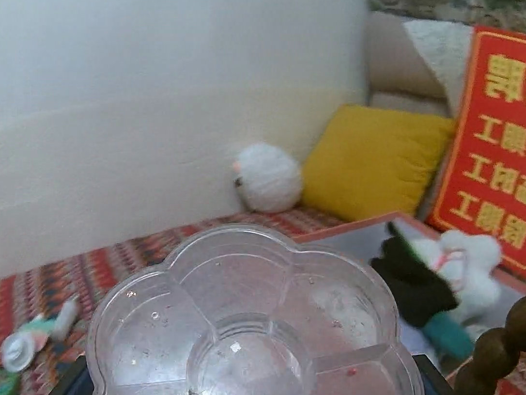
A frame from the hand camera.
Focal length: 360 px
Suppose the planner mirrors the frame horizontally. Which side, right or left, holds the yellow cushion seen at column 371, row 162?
left
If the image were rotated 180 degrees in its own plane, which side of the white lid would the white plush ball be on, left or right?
left
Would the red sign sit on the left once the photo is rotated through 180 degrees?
yes
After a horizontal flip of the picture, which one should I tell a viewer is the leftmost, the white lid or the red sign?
the red sign
